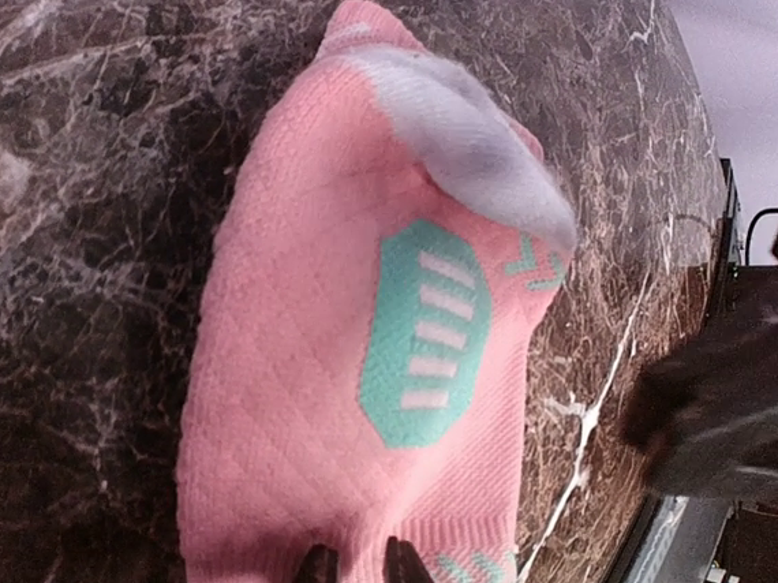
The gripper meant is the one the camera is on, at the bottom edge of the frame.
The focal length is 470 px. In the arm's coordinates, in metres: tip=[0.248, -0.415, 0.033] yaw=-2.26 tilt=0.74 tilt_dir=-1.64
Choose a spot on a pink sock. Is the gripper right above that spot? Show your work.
Pink sock: at (395, 243)
Where the gripper would land: (359, 559)
Error right in the image: about 0.004 m
Error up in the image: about 0.068 m
Image right, in the arm's axes = (cos(yaw), sin(yaw)) = (cos(-2.26), sin(-2.26)) = (-0.636, -0.772)
Image up, in the arm's axes = (-sin(yaw), cos(yaw)) = (0.772, -0.636)
Move = error right * image right + error up * image up = 0.004 * (-0.636, -0.772) + 0.068 * (0.772, -0.636) = (0.050, -0.046) m
Target = tip + move = (0.248, -0.415) + (0.050, -0.046) = (0.298, -0.461) m
Length of the move = sqrt(0.050^2 + (-0.046)^2) = 0.068 m
Lined up (within 0.02 m)? 0.068 >= 0.02, so no
